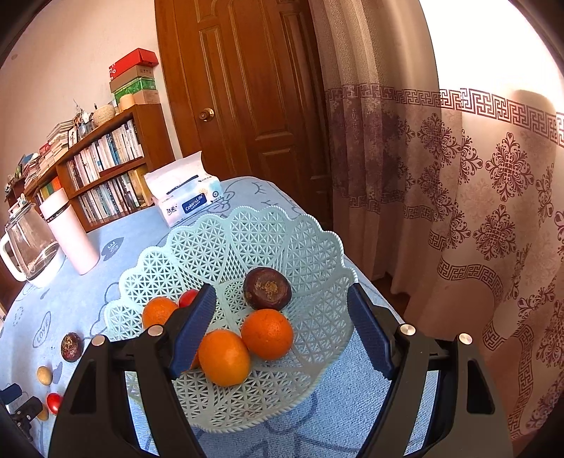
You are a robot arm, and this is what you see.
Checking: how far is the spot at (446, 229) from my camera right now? Estimated at 46.5 centimeters.
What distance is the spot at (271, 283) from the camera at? It's 18.1 centimeters away.
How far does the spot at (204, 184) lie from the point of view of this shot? It's roughly 38.0 centimeters from the lens.
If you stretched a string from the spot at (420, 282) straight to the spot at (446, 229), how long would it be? About 23.2 centimeters, straight-line.
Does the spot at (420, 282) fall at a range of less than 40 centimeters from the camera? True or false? false
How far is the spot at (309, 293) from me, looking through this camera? Its depth is about 17.6 centimeters.
